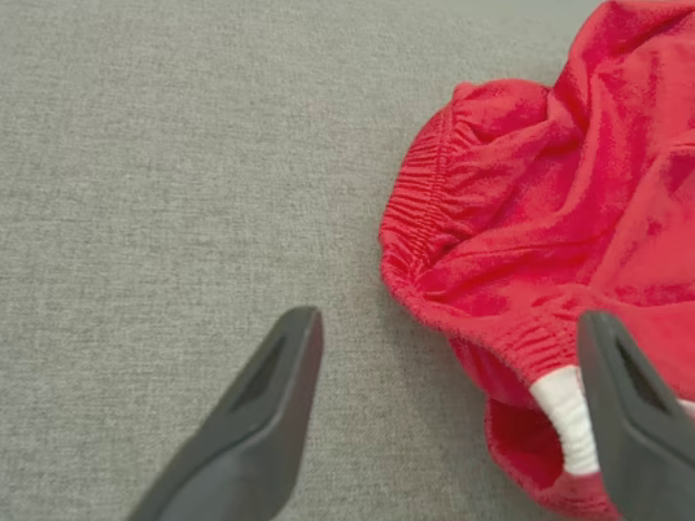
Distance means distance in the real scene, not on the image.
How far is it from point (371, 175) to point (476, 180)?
49mm

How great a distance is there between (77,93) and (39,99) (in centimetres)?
1.4

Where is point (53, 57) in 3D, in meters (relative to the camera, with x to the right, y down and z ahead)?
(-0.121, -0.084, 0.282)

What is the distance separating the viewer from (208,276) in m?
0.21

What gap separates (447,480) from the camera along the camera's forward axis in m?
0.18

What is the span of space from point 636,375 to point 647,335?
4.65 inches

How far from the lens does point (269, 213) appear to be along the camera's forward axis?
0.765 feet

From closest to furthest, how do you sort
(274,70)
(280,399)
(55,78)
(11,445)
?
1. (280,399)
2. (11,445)
3. (55,78)
4. (274,70)

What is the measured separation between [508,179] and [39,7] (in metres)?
0.23

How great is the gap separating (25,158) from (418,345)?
0.15 metres

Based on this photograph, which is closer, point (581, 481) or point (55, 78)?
point (581, 481)

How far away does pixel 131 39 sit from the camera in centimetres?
30.3

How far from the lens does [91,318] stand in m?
0.19

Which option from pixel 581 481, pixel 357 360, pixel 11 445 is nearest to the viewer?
pixel 581 481

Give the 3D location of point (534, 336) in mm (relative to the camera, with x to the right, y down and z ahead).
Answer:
(45, 18, 148)

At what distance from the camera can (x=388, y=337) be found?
20.4 centimetres

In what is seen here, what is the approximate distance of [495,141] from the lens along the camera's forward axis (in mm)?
228

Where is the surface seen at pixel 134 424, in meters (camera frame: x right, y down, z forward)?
(-0.057, 0.044, 0.175)

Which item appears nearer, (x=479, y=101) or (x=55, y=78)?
(x=479, y=101)

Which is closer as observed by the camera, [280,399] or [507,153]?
[280,399]

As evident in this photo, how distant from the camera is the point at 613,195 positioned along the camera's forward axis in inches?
9.18

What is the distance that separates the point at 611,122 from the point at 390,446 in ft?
0.56

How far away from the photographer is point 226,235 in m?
0.22
